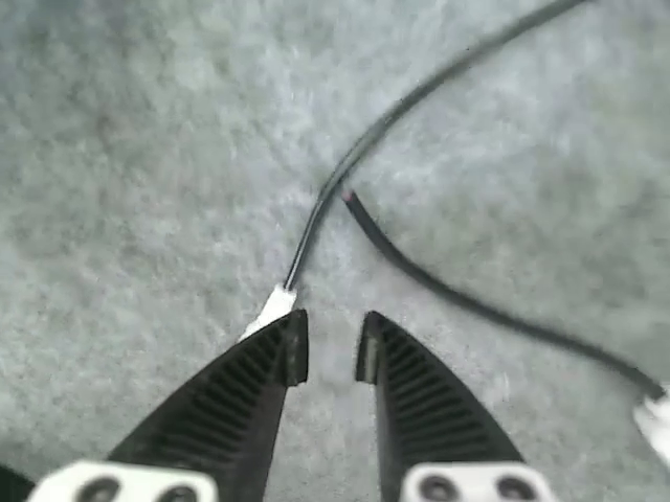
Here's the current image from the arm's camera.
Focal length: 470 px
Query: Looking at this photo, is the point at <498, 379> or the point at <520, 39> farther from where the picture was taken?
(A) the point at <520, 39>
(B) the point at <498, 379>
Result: B
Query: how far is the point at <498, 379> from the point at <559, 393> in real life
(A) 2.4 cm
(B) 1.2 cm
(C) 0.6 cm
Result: A
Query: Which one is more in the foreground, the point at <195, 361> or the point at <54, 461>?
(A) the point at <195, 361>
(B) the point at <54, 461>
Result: A
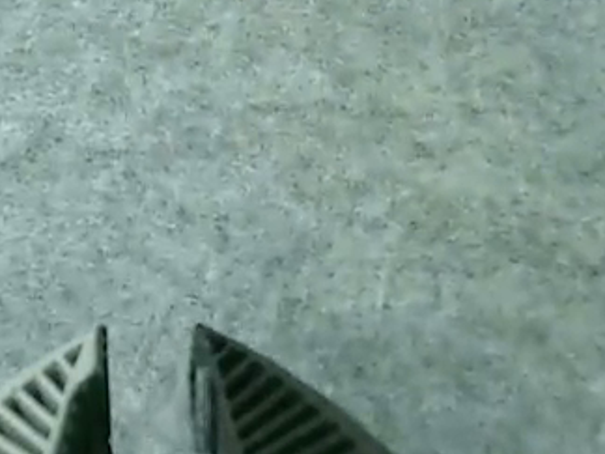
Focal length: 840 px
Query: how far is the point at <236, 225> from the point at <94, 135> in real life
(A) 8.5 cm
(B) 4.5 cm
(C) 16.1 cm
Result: B
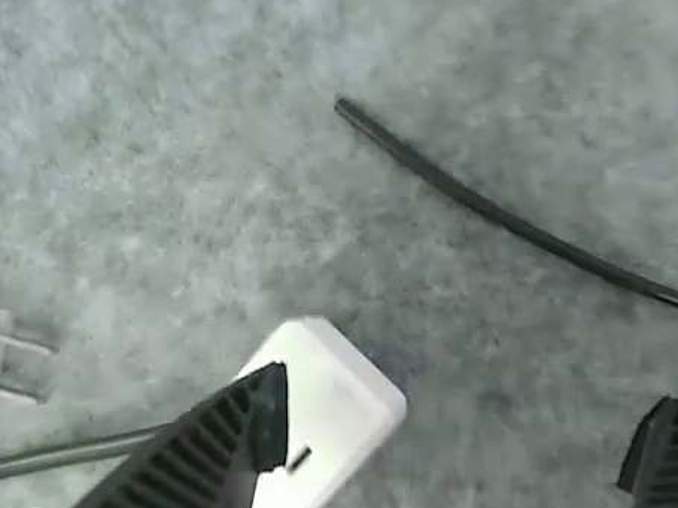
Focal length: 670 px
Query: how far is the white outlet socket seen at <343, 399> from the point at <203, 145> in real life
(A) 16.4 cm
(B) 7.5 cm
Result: B
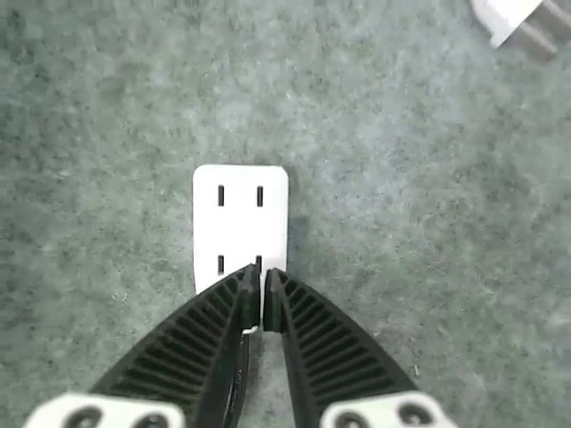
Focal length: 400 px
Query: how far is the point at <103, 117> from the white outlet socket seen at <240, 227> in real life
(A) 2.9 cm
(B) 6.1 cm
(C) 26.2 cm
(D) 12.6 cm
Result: B
